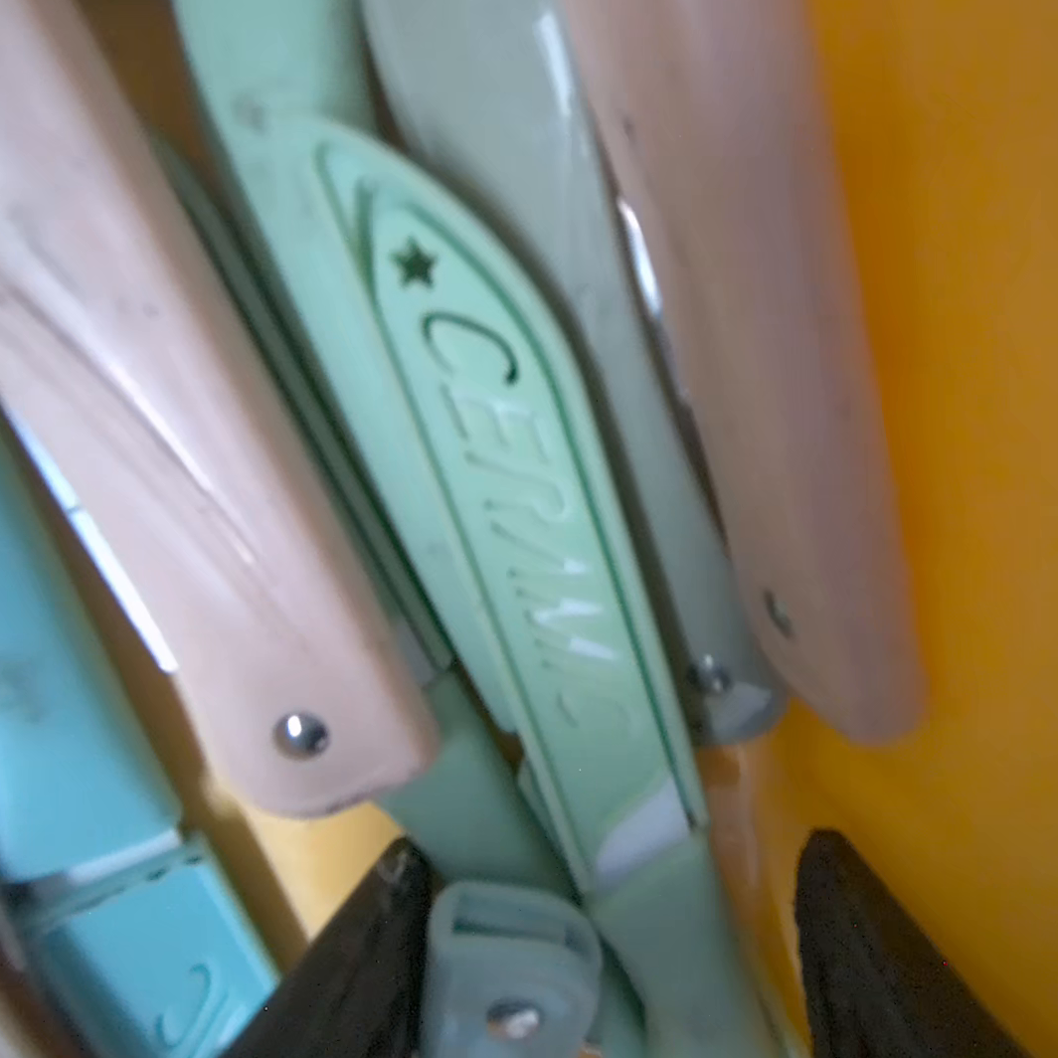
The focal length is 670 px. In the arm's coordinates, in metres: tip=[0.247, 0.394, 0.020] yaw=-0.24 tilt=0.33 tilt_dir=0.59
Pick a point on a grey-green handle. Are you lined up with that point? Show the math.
Grey-green handle: at (511, 986)
Where the gripper would land: (604, 876)
Error right in the image ≈ -0.015 m
Error up in the image ≈ -0.001 m
Image right, in the arm's axes = (cos(yaw), sin(yaw)) = (cos(-0.24), sin(-0.24)) = (0.971, -0.238)
Image up, in the arm's axes = (-sin(yaw), cos(yaw)) = (0.238, 0.971)
Move = error right × image right + error up × image up = -0.015 × (0.971, -0.238) + (-0.001) × (0.238, 0.971) = (-0.015, 0.003) m
New position = tip + move = (0.247, 0.394) + (-0.015, 0.003) = (0.232, 0.397) m
Length of the move = √((-0.015)² + 0.003²) = 0.015 m
Lined up (within 0.02 m)? 0.015 < 0.02, so yes
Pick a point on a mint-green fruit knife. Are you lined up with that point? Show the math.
Mint-green fruit knife: at (520, 479)
Where the gripper would land: (604, 876)
Error right in the image ≈ -0.013 m
Error up in the image ≈ 0.057 m
Image right, in the arm's axes = (cos(yaw), sin(yaw)) = (cos(-0.24), sin(-0.24)) = (0.971, -0.238)
Image up, in the arm's axes = (-sin(yaw), cos(yaw)) = (0.238, 0.971)
Move = error right × image right + error up × image up = -0.013 × (0.971, -0.238) + 0.057 × (0.238, 0.971) = (0.001, 0.058) m
New position = tip + move = (0.247, 0.394) + (0.001, 0.058) = (0.248, 0.452) m
Length of the move = √(0.001² + 0.058²) = 0.058 m
Lined up (within 0.02 m)? 0.058 ≥ 0.02, so no
